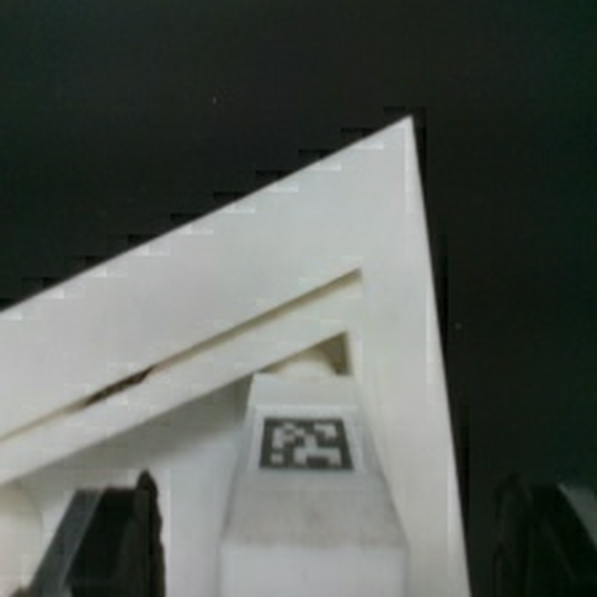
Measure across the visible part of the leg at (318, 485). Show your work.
True size ≈ 2.9 cm
Opposite edges: (233, 485), (385, 485)
Size in the image = 385 - 233 = 152 px
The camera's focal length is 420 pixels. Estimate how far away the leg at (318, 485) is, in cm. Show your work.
Depth = focal length · true size / size in the image = 420 · 2.9 / 152 = 8.0 cm
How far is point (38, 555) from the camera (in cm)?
15.6
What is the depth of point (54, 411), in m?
0.13
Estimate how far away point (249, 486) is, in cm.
8.1
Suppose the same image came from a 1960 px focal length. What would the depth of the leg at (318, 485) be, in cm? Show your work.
Depth = focal length · true size / size in the image = 1960 · 2.9 / 152 = 37.4 cm
